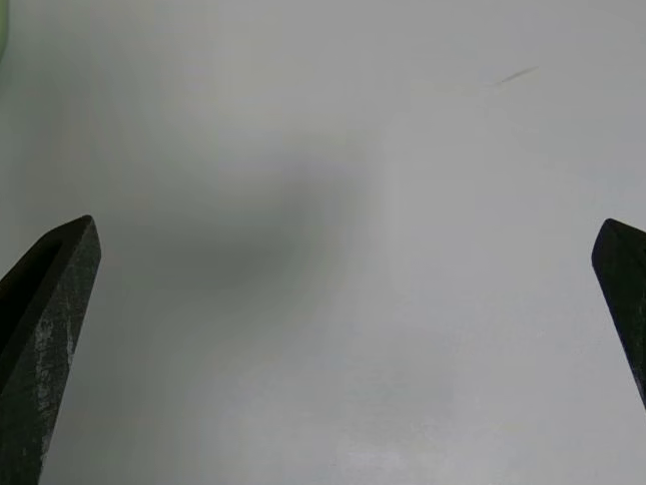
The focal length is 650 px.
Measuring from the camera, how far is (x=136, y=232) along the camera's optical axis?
0.250 metres

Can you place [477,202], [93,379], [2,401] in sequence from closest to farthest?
[2,401] → [93,379] → [477,202]

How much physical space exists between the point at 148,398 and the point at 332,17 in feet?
0.550

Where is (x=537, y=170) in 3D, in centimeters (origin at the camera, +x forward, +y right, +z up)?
(27.2, 8.7, 2.9)

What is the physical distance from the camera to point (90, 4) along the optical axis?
0.832ft

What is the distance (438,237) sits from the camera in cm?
26.5

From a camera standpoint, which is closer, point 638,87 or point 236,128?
point 236,128

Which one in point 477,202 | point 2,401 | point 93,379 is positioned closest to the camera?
point 2,401

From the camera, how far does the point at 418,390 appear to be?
26.0 centimetres

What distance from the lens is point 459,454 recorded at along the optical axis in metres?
0.261

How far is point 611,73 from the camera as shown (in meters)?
0.278

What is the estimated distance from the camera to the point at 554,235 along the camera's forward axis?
271 millimetres

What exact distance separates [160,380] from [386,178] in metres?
0.119

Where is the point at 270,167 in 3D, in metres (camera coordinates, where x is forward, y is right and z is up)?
(0.258, -0.021, 0.029)

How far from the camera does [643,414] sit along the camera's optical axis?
0.890 ft

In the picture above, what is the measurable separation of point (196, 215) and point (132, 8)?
86mm

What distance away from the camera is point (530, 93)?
27.4 cm

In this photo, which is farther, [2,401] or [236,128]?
[236,128]

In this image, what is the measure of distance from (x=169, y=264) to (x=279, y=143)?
0.064 meters

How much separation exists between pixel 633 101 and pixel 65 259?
253mm

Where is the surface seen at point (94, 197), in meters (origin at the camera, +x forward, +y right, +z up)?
(0.249, -0.089, 0.017)

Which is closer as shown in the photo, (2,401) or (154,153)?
(2,401)

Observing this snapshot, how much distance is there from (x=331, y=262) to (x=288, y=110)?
62mm
